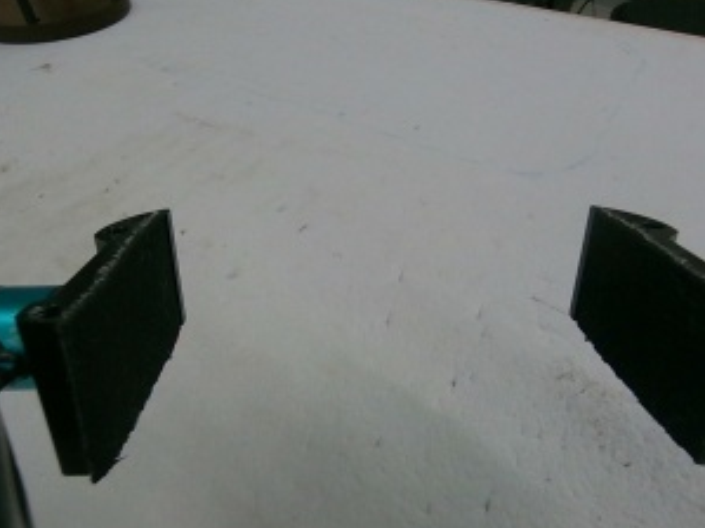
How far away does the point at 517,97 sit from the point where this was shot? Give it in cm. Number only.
26.6
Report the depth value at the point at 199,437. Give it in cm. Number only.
13.2
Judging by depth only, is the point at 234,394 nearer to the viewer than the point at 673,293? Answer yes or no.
No.
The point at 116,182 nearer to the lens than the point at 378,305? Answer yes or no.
No.
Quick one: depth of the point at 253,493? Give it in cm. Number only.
12.2
